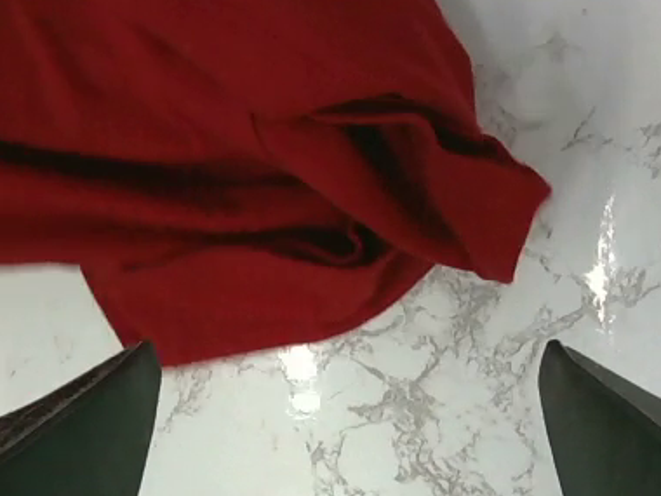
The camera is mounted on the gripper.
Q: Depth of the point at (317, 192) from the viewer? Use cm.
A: 23.0 cm
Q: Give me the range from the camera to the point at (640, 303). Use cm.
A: 22.7 cm
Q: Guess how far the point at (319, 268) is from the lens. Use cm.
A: 23.3 cm
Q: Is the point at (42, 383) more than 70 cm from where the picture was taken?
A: no
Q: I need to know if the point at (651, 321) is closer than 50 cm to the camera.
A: yes
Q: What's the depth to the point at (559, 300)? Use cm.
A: 23.4 cm
